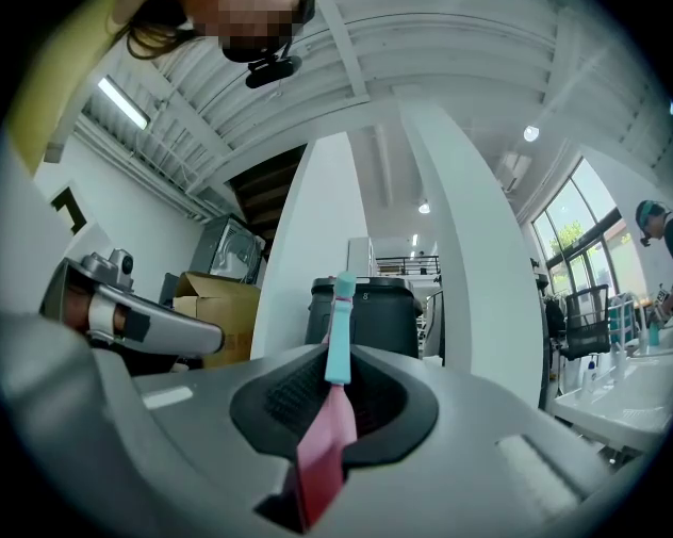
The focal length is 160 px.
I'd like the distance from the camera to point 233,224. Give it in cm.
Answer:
142.1 cm, roughly.
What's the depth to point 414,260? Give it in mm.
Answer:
Roughly 6112 mm from the viewpoint.
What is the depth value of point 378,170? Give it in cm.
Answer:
About 471.1 cm from the camera.
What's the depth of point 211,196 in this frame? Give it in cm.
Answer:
The depth is 204.8 cm.
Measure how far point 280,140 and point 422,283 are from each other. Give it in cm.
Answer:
586.4 cm
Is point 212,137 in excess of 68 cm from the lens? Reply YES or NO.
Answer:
YES
